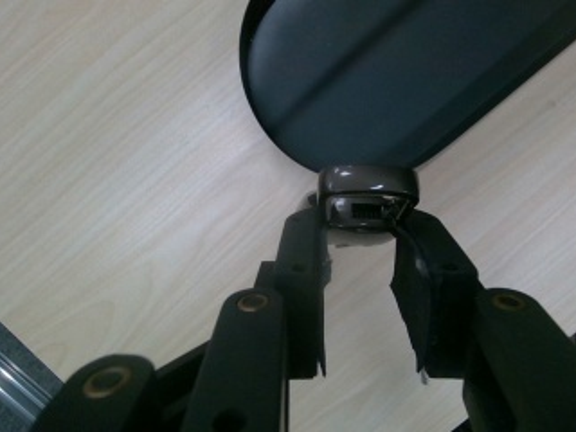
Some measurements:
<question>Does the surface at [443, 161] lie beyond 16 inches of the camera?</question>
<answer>No.</answer>
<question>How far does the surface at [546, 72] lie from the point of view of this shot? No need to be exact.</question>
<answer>10 inches.</answer>
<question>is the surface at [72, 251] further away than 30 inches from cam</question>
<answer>No.</answer>
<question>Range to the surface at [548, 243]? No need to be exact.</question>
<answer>11 inches.</answer>
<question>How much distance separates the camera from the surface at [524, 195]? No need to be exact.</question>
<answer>11 inches.</answer>
